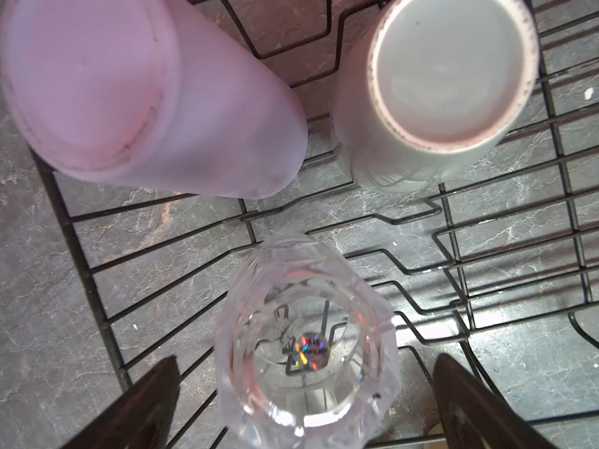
1. Swinging the camera right or left would put the grey mug at pixel column 444, row 68 farther from the centre of view. Which is it?
left
2. Put a dot at the midpoint of the grey mug at pixel column 444, row 68 and the lilac tumbler at pixel column 145, row 93: is the grey mug at pixel column 444, row 68 to the dot's right or left?
right
3. If a crop mistakenly cut the lilac tumbler at pixel column 145, row 93 out of the photo, which half was removed, left or right?
left
